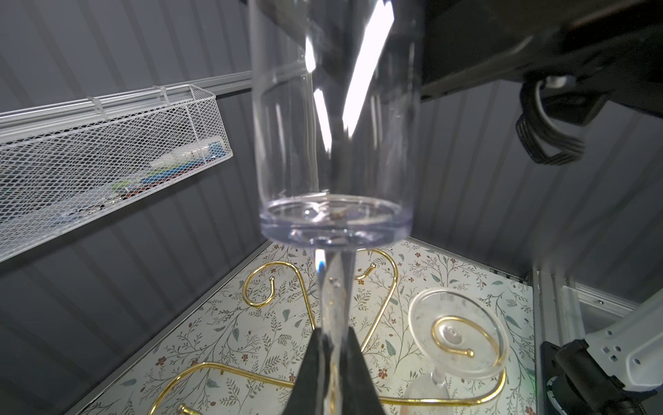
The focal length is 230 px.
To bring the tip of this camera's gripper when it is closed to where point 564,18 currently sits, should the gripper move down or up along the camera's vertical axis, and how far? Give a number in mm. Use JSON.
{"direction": "up", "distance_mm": 87}

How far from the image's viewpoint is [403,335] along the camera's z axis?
1.705 feet

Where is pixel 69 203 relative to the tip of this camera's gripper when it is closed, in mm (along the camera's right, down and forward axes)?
(-345, -56, 211)

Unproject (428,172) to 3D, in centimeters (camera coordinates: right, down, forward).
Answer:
(28.0, -9.6, 67.6)

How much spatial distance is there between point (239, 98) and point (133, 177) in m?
0.313

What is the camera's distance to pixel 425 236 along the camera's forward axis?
788 millimetres

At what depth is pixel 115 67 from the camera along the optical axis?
0.383 m

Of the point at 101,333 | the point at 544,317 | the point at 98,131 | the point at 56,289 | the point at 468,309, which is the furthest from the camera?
the point at 544,317

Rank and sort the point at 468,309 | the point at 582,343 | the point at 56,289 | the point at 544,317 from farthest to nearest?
the point at 544,317, the point at 56,289, the point at 582,343, the point at 468,309

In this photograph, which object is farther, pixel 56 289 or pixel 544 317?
pixel 544 317

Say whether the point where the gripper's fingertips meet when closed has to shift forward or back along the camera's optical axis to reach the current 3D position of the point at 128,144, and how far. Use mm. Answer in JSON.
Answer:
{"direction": "forward", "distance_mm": 258}

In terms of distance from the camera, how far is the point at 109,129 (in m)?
0.327

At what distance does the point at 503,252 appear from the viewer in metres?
0.666

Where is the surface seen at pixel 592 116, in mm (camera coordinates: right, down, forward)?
(155, -51, 137)

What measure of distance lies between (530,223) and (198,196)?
834mm

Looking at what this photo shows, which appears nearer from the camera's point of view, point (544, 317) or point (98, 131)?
point (98, 131)

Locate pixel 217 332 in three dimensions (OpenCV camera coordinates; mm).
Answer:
(-268, 274, 544)

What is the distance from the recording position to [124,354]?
1.713 ft

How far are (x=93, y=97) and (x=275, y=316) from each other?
518mm

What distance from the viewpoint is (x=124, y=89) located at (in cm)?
40.0

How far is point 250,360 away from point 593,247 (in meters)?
0.819

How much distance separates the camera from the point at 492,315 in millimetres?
185

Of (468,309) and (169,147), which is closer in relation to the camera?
(468,309)

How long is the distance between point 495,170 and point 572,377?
399mm

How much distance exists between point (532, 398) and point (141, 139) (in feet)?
2.593

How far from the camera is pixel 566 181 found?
512 millimetres

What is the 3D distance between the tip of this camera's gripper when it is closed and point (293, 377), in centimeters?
46.7
